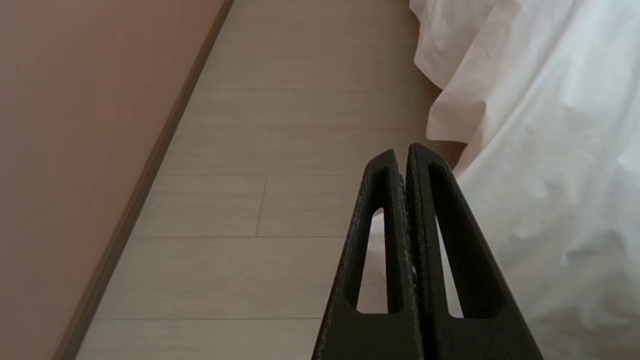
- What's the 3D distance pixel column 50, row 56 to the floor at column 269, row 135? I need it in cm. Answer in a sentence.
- The Euclidean distance from pixel column 50, row 56 to the floor at column 269, row 135 measures 61.8 centimetres.
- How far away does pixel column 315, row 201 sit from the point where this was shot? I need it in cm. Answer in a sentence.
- Relative to the camera, pixel column 315, row 201 sits at a depth of 114.3 centimetres.
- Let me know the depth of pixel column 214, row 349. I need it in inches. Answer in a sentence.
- From the viewpoint of this photo, pixel column 214, row 349 is 33.7 inches away.
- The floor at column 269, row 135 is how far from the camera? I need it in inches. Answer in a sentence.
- From the lens, the floor at column 269, row 135 is about 53.2 inches away.
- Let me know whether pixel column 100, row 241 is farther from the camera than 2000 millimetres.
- No.
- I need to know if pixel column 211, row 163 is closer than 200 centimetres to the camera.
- Yes.
